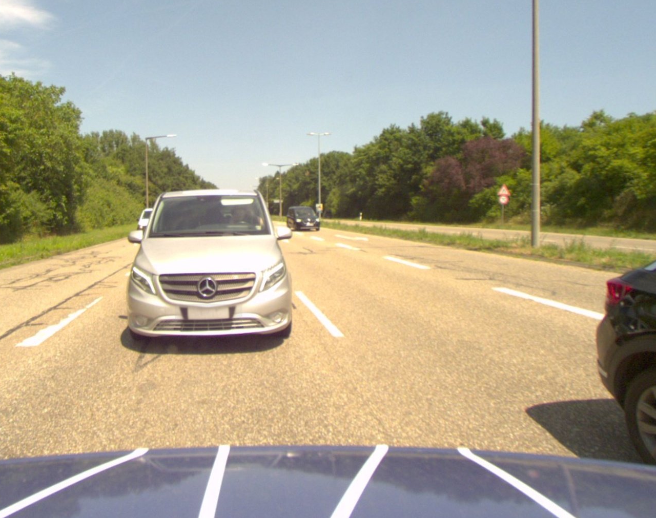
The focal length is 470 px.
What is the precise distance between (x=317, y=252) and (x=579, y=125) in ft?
149

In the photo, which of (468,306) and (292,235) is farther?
(292,235)

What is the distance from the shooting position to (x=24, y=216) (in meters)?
23.6

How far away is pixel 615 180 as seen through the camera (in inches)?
1289

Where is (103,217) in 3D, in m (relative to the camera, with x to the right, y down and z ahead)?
(-22.25, -3.93, 42.29)

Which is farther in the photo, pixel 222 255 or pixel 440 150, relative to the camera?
pixel 440 150

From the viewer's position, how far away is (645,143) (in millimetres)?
33308

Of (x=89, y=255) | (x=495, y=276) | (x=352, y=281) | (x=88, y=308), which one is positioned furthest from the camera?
(x=89, y=255)

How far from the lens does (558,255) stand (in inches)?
577

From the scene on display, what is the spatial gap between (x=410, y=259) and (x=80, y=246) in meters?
13.8

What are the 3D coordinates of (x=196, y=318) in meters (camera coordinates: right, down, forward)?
(-1.36, 0.61, 4.62)

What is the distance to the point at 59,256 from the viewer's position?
51.4 feet

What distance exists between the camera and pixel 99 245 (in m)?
21.5

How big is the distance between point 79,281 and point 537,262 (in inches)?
478

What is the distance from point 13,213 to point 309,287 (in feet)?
56.7

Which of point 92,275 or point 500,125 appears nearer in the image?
point 92,275

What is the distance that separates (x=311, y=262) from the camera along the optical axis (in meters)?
14.6

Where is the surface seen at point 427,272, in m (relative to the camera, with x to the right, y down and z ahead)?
(2.25, 0.29, 12.49)

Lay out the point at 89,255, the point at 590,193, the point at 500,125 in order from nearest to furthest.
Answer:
1. the point at 89,255
2. the point at 590,193
3. the point at 500,125

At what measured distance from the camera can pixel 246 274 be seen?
15.9ft

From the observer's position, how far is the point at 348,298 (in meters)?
8.94

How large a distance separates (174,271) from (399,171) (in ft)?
187

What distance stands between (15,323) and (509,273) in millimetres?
10773
